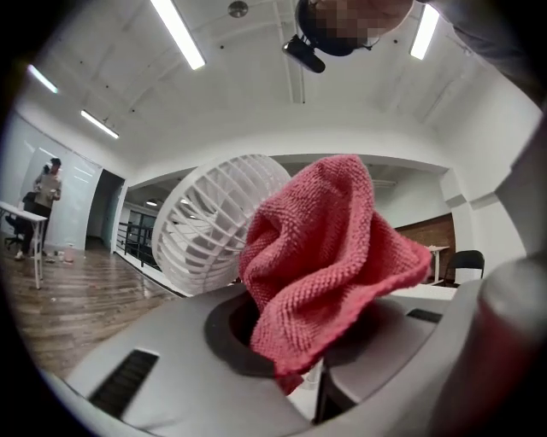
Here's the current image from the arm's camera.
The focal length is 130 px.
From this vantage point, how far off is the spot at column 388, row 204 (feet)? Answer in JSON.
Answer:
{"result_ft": 11.8}
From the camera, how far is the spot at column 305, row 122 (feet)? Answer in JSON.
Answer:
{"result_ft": 5.9}
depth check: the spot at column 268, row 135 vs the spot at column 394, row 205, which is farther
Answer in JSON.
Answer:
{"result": "spot at column 394, row 205"}
